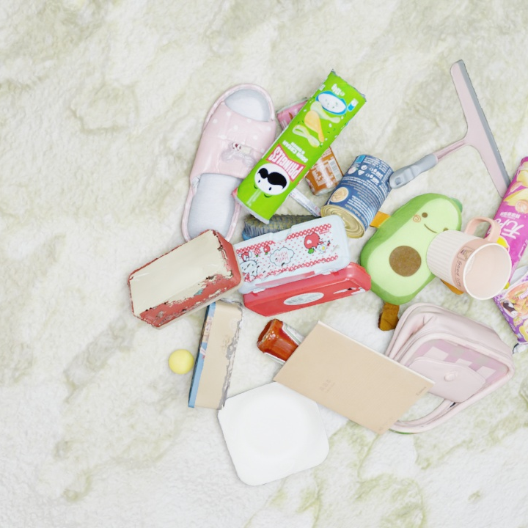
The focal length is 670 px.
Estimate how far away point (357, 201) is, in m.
0.987
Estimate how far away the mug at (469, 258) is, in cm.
100.5
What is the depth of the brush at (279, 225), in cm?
107.3
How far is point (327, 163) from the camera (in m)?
1.026
